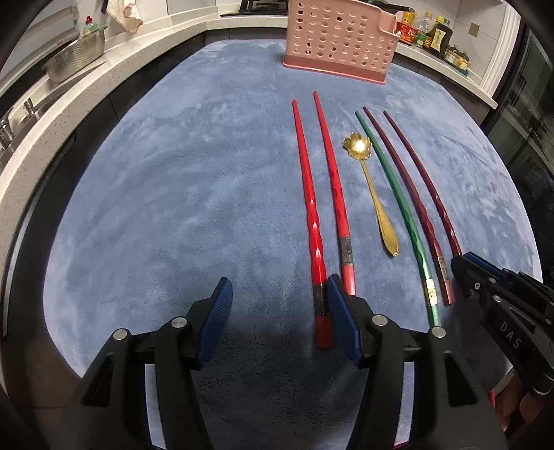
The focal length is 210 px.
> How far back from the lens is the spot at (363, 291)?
12.5 cm or so.
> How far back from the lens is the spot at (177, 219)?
14.3 cm or so.
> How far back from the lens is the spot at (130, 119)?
20.8 cm or so.
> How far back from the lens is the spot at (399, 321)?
11.5 cm or so.
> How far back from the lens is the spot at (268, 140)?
18.5 cm or so.
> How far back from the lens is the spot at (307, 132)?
19.4 cm or so.
